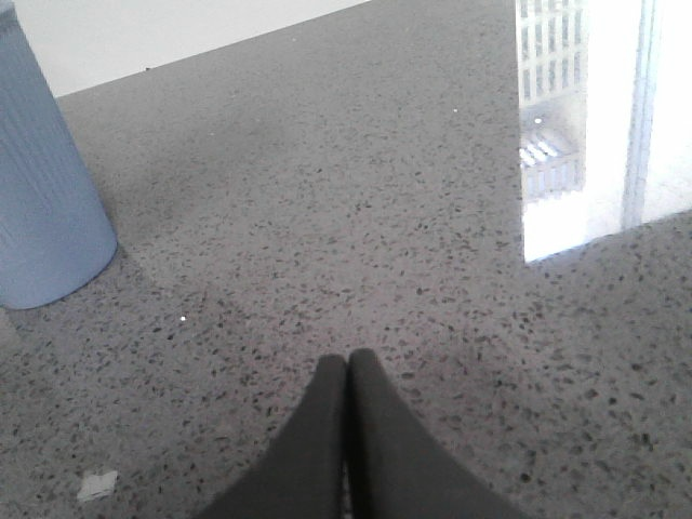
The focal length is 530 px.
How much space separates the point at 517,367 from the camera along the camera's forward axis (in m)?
0.151

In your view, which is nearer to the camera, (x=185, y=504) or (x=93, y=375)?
(x=185, y=504)

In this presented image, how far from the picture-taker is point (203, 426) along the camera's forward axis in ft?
0.524

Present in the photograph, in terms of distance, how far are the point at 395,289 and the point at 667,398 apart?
3.39 inches

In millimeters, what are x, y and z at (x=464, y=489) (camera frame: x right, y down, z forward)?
(14, 29, 64)

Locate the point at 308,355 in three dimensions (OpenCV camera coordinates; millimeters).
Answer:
(-13, 35, 172)

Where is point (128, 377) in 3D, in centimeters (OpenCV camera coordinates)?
(-7.6, 4.4, 18.3)

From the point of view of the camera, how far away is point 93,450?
16.2 centimetres

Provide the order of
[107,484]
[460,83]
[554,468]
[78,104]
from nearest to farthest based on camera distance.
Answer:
[554,468]
[107,484]
[460,83]
[78,104]

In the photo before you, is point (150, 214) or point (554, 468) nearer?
point (554, 468)

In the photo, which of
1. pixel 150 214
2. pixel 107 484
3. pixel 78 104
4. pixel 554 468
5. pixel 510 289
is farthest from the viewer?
pixel 78 104

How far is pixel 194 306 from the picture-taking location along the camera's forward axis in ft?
0.676

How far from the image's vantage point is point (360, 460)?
0.260 ft

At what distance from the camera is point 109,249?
0.245 meters

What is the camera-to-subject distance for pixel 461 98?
11.71 inches

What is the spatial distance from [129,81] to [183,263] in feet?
1.019

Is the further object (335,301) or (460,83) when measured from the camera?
(460,83)

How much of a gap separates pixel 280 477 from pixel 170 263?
183 millimetres

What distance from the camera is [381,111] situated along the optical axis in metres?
0.308

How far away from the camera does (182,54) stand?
19.93 inches

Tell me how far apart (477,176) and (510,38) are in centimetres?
17.0

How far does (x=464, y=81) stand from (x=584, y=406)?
0.227 metres

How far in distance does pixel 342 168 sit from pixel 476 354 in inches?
5.35
